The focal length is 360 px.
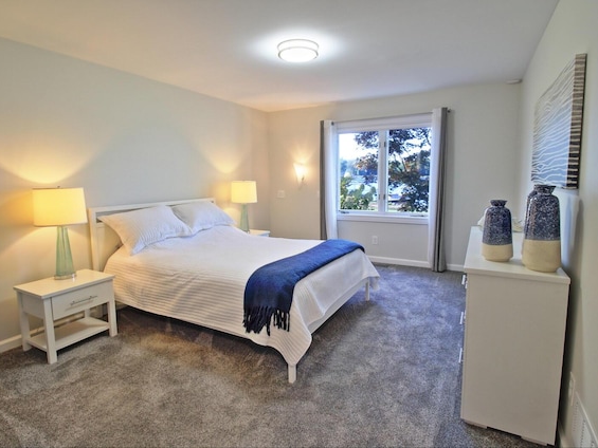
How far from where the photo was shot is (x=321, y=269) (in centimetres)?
285

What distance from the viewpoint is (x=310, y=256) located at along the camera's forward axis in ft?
9.97

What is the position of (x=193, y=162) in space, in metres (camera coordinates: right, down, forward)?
(-1.29, -0.75, 4.41)

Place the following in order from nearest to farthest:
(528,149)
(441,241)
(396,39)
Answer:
(396,39) < (528,149) < (441,241)

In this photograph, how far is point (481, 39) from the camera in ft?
9.56

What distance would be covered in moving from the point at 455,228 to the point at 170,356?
3737 millimetres

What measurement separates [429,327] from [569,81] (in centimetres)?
205

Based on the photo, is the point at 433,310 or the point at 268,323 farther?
the point at 433,310

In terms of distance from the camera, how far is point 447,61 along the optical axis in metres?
3.46

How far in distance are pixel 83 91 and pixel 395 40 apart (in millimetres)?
2706

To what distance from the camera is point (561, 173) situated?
1.92 metres

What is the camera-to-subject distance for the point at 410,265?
5.08 meters

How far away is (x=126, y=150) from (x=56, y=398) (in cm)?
233

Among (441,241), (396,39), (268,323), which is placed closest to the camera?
(268,323)

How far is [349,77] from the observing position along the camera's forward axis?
3902mm

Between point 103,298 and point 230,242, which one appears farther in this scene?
point 230,242

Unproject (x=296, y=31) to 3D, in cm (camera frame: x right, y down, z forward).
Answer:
(-2, -142, 268)

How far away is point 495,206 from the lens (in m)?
1.99

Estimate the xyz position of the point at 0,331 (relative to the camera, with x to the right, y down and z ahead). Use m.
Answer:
(-2.28, 0.82, 2.74)

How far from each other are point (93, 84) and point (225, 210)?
219 centimetres

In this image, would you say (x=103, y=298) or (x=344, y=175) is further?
(x=344, y=175)

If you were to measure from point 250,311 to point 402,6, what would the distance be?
2.22 metres

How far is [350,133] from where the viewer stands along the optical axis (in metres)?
5.32
